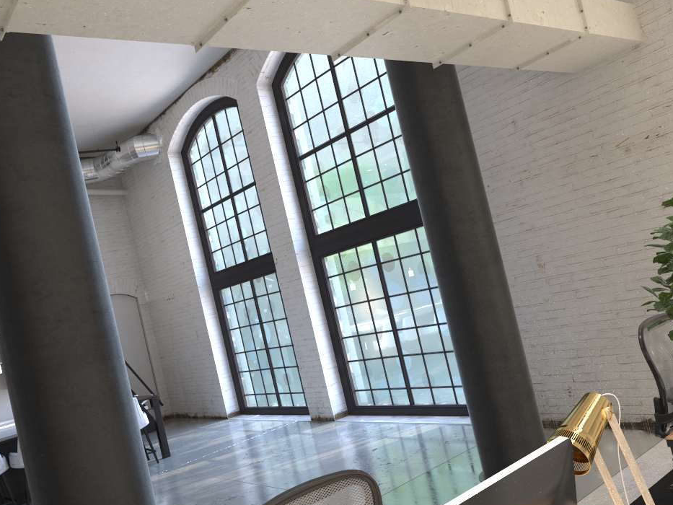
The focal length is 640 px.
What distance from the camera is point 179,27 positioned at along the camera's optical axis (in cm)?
292

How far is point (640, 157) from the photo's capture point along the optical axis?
506cm

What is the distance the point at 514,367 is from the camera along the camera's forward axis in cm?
475

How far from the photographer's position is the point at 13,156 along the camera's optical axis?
288 centimetres

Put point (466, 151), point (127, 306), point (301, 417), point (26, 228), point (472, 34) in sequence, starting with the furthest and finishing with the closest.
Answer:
point (127, 306), point (301, 417), point (466, 151), point (472, 34), point (26, 228)

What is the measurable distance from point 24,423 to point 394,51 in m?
2.82

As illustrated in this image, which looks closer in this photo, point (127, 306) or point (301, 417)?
point (301, 417)

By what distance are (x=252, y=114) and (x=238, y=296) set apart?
3179mm

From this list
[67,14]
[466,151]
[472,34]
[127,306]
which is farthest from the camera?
[127,306]

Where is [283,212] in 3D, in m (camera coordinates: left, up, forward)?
(0.72, 0.55, 8.82)

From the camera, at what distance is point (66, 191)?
2.99 m

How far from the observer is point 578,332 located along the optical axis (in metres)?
5.67

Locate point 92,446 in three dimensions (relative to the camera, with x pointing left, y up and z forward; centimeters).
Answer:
(109, -87, 282)

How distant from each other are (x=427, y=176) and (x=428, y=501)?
8.03ft

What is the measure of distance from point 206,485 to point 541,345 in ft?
12.3

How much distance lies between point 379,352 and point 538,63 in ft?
14.4

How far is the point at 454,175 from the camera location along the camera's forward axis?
190 inches

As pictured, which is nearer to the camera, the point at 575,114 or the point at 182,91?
the point at 575,114

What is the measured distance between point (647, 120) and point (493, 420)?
2605 mm

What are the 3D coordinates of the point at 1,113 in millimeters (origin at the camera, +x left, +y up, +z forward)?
(1503, 623, 2890)

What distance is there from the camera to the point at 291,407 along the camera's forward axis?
388 inches

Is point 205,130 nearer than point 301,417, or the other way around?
point 301,417

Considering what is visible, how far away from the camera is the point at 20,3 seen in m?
2.42
